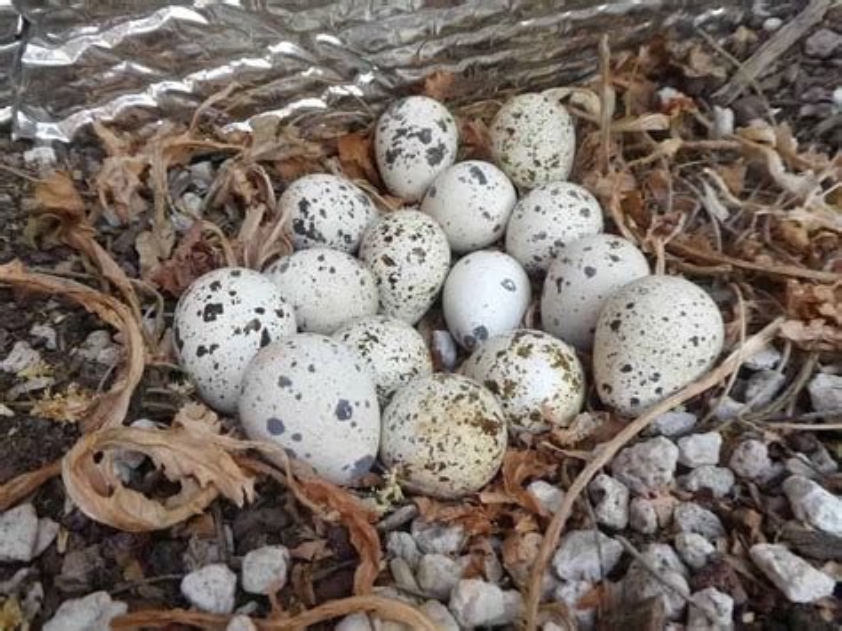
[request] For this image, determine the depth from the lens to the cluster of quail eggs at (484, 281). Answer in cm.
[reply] 34.4 cm.
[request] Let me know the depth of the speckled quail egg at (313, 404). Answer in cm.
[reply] 30.3 cm.
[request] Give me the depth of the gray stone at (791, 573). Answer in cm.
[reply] 29.0 cm.
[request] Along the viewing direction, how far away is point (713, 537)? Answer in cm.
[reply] 30.4 cm.
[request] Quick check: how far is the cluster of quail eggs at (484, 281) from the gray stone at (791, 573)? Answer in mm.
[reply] 95 mm.
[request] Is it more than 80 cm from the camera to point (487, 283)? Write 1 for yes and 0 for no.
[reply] 0
